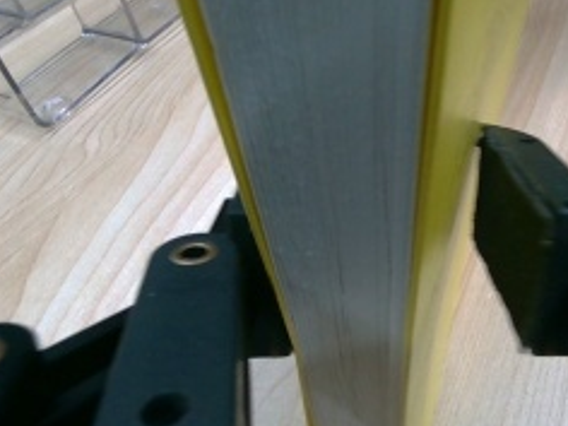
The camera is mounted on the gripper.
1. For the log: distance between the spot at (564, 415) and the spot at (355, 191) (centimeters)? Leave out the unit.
14.1
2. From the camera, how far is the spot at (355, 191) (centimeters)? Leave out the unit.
6.1
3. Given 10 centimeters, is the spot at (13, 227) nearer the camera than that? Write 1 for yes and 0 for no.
0
